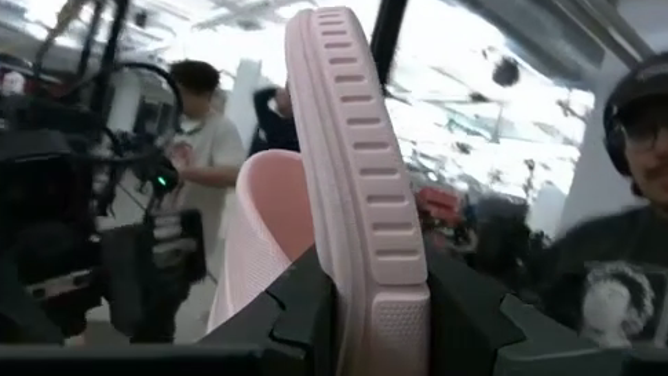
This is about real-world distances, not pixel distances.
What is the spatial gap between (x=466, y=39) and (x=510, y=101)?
74.2 centimetres

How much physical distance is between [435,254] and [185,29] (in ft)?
15.622

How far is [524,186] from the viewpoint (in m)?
4.222

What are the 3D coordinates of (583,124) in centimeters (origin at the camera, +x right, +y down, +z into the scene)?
(232.8, -59.2, 411.3)

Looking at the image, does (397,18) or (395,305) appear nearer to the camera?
(395,305)

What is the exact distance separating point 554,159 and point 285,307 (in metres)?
4.607

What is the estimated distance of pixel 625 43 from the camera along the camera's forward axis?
3407mm

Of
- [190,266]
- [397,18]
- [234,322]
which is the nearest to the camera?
[234,322]

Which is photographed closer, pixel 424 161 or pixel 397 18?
pixel 397 18

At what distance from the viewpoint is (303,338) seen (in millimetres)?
62

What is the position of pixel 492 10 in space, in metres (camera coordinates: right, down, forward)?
(1.403, -1.574, 3.898)

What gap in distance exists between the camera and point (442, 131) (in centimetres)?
450.4

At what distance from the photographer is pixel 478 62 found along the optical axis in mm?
4221

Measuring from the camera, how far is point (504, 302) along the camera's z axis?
7.0 centimetres

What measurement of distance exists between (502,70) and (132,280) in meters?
4.493

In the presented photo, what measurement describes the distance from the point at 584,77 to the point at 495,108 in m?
0.850

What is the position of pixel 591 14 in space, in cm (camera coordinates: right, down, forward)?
(197.2, -132.9, 334.9)

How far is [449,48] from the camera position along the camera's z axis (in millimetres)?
4173

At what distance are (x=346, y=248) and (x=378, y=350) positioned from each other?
19 millimetres

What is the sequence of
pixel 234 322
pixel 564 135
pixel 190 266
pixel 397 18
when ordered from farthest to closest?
pixel 564 135 → pixel 397 18 → pixel 190 266 → pixel 234 322

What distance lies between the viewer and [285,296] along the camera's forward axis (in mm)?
74

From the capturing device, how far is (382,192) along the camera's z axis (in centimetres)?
8.6

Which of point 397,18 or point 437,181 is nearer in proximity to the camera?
point 397,18
